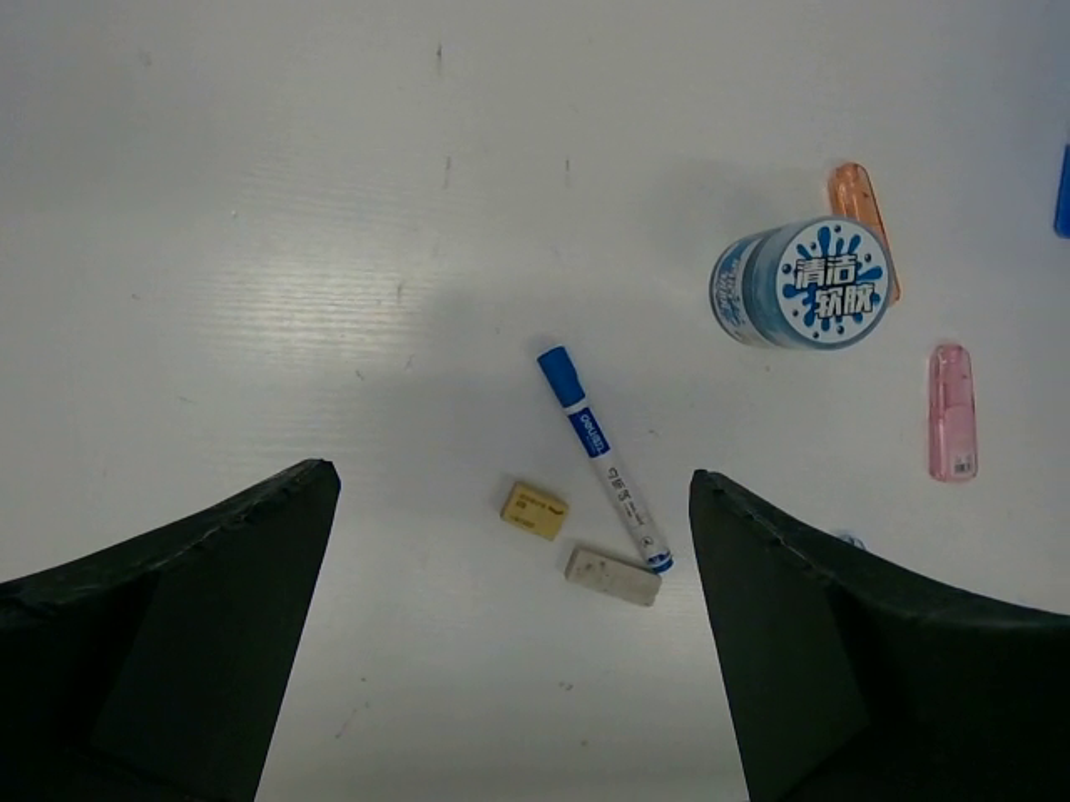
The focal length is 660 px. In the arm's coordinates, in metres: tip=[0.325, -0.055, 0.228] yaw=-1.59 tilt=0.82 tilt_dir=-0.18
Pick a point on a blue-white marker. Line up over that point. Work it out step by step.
Blue-white marker: pixel (555, 363)
Spot straight below the gripper: (460, 409)
Error right in the picture ≈ 0.051 m
Error up in the picture ≈ 0.026 m
Picture right, in the arm's axes = (cos(yaw), sin(yaw)) = (cos(-1.59), sin(-1.59)) = (-0.019, -1.000)
Picture up, in the arm's axes = (-sin(yaw), cos(yaw)) = (1.000, -0.019)
Move = error right * picture right + error up * picture up = 0.051 * (-0.019, -1.000) + 0.026 * (1.000, -0.019) = (0.025, -0.051) m
New position = tip + move = (0.325, -0.055) + (0.025, -0.051) = (0.350, -0.106) m
Length of the move = sqrt(0.025^2 + (-0.051)^2) = 0.057 m
Lined up to begin with (within 0.02 m)? 0.057 >= 0.02, so no
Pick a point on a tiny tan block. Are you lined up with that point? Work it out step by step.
Tiny tan block: pixel (532, 510)
Spot straight below the gripper: (460, 409)
Error right in the picture ≈ 0.038 m
Error up in the picture ≈ -0.055 m
Picture right, in the arm's axes = (cos(yaw), sin(yaw)) = (cos(-1.59), sin(-1.59)) = (-0.019, -1.000)
Picture up, in the arm's axes = (-sin(yaw), cos(yaw)) = (1.000, -0.019)
Move = error right * picture right + error up * picture up = 0.038 * (-0.019, -1.000) + (-0.055) * (1.000, -0.019) = (-0.056, -0.037) m
New position = tip + move = (0.325, -0.055) + (-0.056, -0.037) = (0.269, -0.092) m
Length of the move = sqrt((-0.056)^2 + (-0.037)^2) = 0.067 m
Lined up (within 0.02 m)? 0.067 >= 0.02, so no
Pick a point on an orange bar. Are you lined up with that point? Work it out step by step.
Orange bar: pixel (853, 196)
Spot straight below the gripper: (460, 409)
Error right in the picture ≈ 0.222 m
Error up in the picture ≈ 0.122 m
Picture right, in the arm's axes = (cos(yaw), sin(yaw)) = (cos(-1.59), sin(-1.59)) = (-0.019, -1.000)
Picture up, in the arm's axes = (-sin(yaw), cos(yaw)) = (1.000, -0.019)
Move = error right * picture right + error up * picture up = 0.222 * (-0.019, -1.000) + 0.122 * (1.000, -0.019) = (0.118, -0.224) m
New position = tip + move = (0.325, -0.055) + (0.118, -0.224) = (0.443, -0.279) m
Length of the move = sqrt(0.118^2 + (-0.224)^2) = 0.253 m
Lined up (within 0.02 m)? 0.253 >= 0.02, so no
